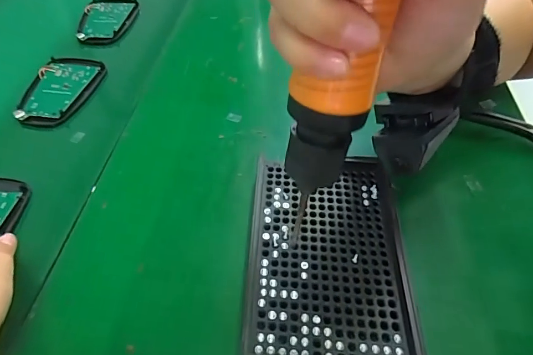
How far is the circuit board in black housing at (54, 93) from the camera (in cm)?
37.0
